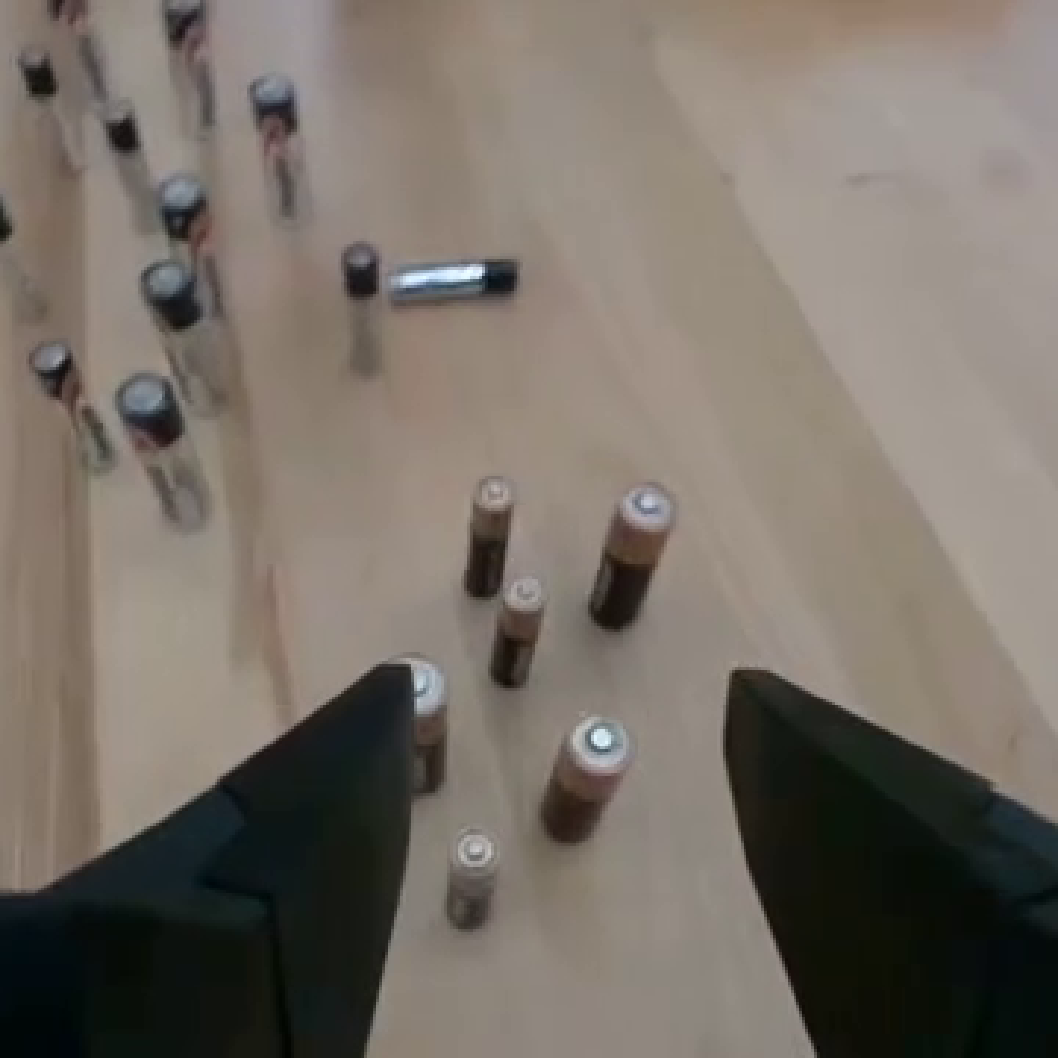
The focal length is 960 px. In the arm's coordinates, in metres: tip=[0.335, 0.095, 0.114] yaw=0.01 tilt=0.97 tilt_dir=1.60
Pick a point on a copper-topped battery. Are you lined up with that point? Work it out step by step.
Copper-topped battery: pixel (492, 509)
Going straight down, the gripper lands at: (544, 937)
Offset right in the image ≈ -0.011 m
Offset up in the image ≈ 0.085 m
Image right, in the arm's axes = (cos(yaw), sin(yaw)) = (cos(0.01), sin(0.01)) = (1.000, 0.010)
Image up, in the arm's axes = (-sin(yaw), cos(yaw)) = (-0.010, 1.000)
Move = offset right * image right + offset up * image up = -0.011 * (1.000, 0.010) + 0.085 * (-0.010, 1.000) = (-0.012, 0.085) m
New position = tip + move = (0.335, 0.095) + (-0.012, 0.085) = (0.323, 0.180) m
Distance to move = sqrt((-0.012)^2 + 0.085^2) = 0.086 m
Lined up (within 0.02 m)? 0.086 >= 0.02, so no
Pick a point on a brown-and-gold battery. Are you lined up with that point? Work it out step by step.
Brown-and-gold battery: pixel (648, 509)
Going straight down, the gripper lands at: (544, 937)
Offset right in the image ≈ 0.024 m
Offset up in the image ≈ 0.081 m
Image right, in the arm's axes = (cos(yaw), sin(yaw)) = (cos(0.01), sin(0.01)) = (1.000, 0.010)
Image up, in the arm's axes = (-sin(yaw), cos(yaw)) = (-0.010, 1.000)
Move = offset right * image right + offset up * image up = 0.024 * (1.000, 0.010) + 0.081 * (-0.010, 1.000) = (0.023, 0.081) m
New position = tip + move = (0.335, 0.095) + (0.023, 0.081) = (0.358, 0.176) m
Distance to move = sqrt(0.023^2 + 0.081^2) = 0.084 m
Lined up (within 0.02 m)? 0.084 >= 0.02, so no
